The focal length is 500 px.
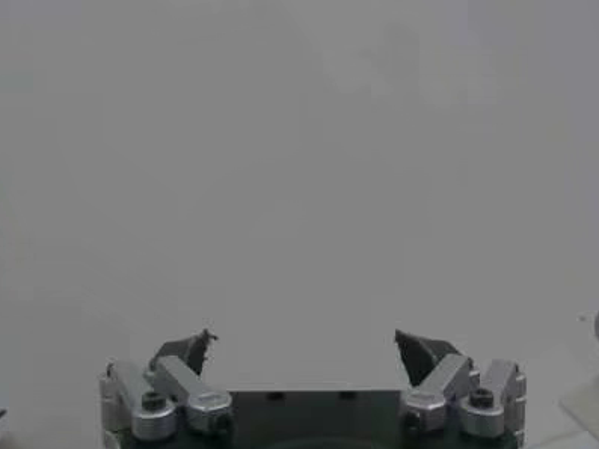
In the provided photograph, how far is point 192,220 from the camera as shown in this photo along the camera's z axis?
631 mm

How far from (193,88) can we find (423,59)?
289 millimetres

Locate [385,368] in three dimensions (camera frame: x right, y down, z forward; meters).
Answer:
(0.109, 0.183, 0.635)

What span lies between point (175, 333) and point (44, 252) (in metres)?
0.204

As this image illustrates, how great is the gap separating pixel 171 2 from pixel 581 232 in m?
0.590

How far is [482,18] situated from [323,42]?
0.195 metres

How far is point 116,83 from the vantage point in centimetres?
62.9

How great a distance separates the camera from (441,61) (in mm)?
620

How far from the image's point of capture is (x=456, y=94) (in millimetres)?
622

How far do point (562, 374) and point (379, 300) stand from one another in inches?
9.69

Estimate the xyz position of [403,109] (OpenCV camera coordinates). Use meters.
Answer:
(0.128, -0.143, 0.623)

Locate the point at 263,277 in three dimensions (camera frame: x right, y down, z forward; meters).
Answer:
(-0.047, 0.068, 0.632)

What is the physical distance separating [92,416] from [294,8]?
59.1cm

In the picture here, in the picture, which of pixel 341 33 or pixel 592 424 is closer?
pixel 592 424

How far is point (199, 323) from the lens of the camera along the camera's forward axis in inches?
24.98

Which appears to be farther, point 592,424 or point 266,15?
point 266,15

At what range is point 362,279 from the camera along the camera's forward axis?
2.070ft

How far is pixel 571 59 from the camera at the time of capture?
2.027 feet

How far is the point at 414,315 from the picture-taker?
24.88 inches

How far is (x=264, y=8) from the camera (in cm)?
62.2
